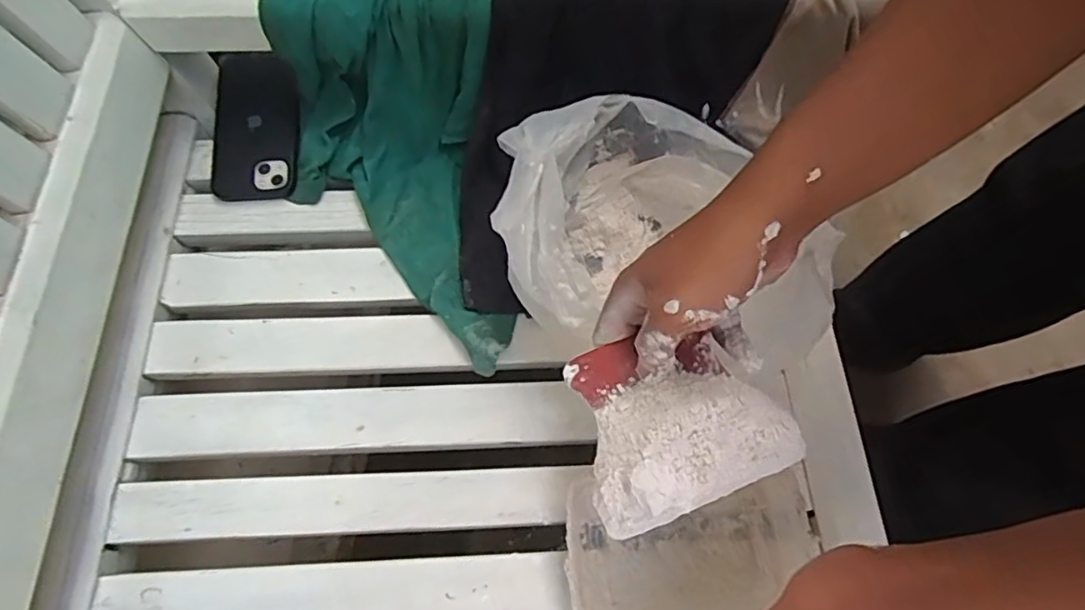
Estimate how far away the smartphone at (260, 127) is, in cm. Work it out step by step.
Edge pixels: (261, 52), (253, 200)
True size across the line of sight: about 14.2 cm
Size in pixels = sqrt((261 - 253)^2 + (200 - 52)^2) = 148 px
Focal length: about 600 px
Distance = focal length * true size / size in pixels = 600 * 14.2 / 148 = 57.6 cm
